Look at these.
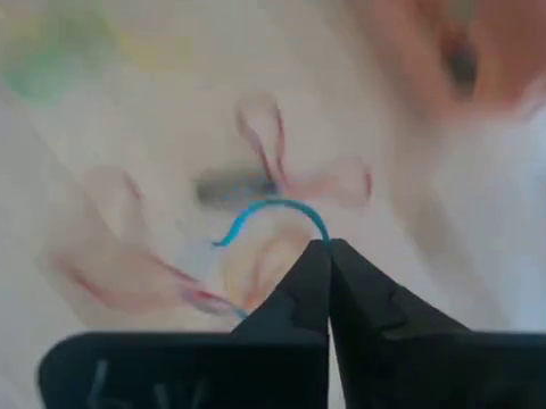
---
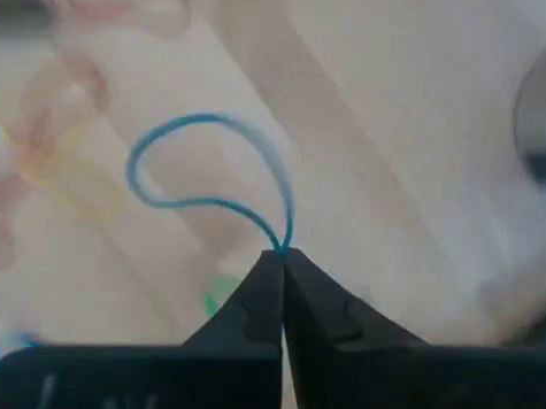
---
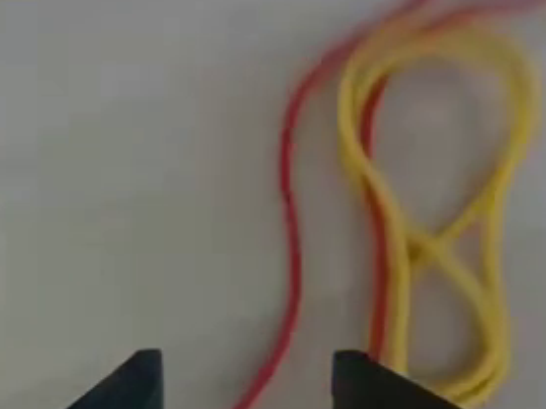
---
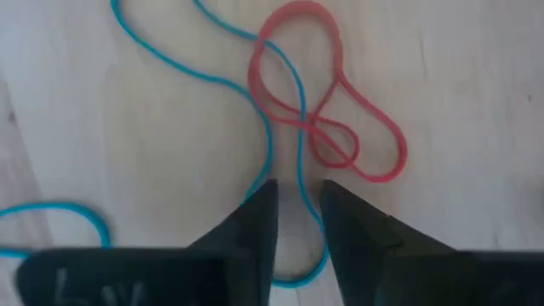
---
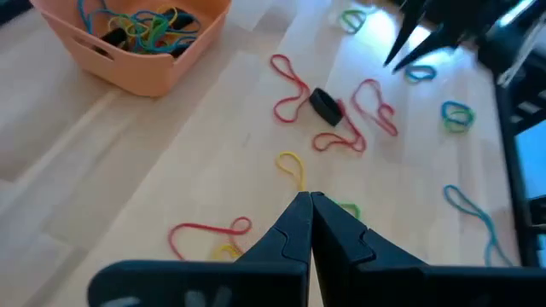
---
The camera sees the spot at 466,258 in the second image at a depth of 0.296 m.
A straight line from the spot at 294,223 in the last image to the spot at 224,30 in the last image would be 0.411 m long.
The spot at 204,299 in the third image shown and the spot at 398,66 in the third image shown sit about 0.056 m from each other.
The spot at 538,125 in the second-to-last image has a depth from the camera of 0.099 m.
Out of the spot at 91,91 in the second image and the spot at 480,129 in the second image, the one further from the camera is the spot at 480,129 in the second image.
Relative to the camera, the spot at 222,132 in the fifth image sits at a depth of 0.332 m.
